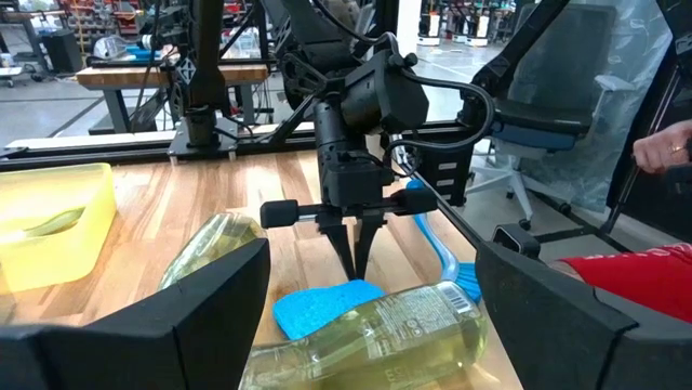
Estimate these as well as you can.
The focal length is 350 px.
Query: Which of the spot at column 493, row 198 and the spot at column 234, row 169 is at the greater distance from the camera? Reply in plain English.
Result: The farther one is the spot at column 493, row 198.
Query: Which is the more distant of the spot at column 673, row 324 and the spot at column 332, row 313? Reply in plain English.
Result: The farther one is the spot at column 332, row 313.
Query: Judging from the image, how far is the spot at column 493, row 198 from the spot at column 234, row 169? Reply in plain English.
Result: Around 1.866m, point to point.
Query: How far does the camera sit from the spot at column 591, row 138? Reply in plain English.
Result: Maybe 1.887m.
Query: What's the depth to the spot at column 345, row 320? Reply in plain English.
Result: Approximately 0.280m.
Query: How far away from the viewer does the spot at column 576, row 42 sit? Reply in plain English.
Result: Its depth is about 1.841m.
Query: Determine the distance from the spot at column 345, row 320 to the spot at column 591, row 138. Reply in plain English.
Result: 2.128m
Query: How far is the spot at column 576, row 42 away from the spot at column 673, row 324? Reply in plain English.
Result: Best guess: 2.287m.
